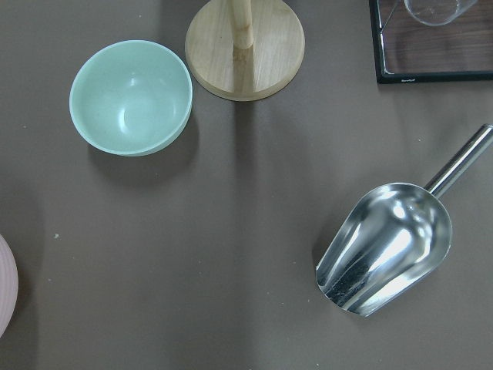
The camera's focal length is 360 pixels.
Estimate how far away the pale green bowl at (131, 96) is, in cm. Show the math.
Physical size ≈ 13.4 cm
Edge pixels: (69, 98), (192, 98)
Size in pixels = 192 − 69 = 123 px
Depth = focal length × physical size ÷ size in pixels = 360 × 13.4 ÷ 123 = 39.2 cm
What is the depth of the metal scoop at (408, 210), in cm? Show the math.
Physical size ≈ 9.0 cm
Edge pixels: (389, 184), (444, 258)
Size in pixels = √((444 − 389)² + (258 − 184)²) = 92 px
Depth = focal length × physical size ÷ size in pixels = 360 × 9.0 ÷ 92 = 35.2 cm
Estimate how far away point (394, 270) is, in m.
0.36
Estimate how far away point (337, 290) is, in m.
0.37
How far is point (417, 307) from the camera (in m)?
0.38
